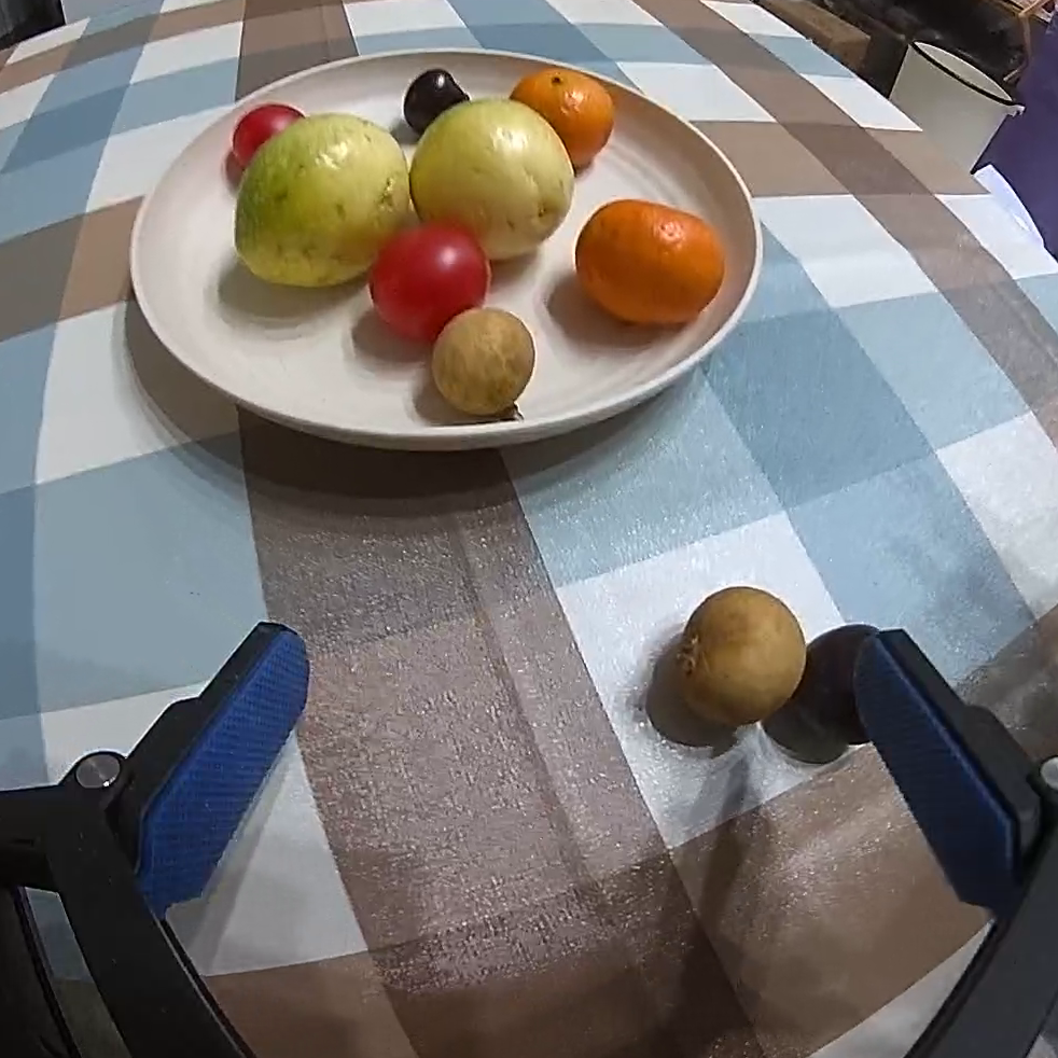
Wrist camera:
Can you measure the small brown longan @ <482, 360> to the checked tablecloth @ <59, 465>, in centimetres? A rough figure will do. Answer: About 12 centimetres
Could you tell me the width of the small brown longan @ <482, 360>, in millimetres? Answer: About 24 millimetres
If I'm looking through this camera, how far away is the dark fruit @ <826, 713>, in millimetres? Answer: About 124 millimetres
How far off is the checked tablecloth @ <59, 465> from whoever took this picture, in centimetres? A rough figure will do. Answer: About 14 centimetres
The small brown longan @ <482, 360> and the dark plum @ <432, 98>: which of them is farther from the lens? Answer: The dark plum
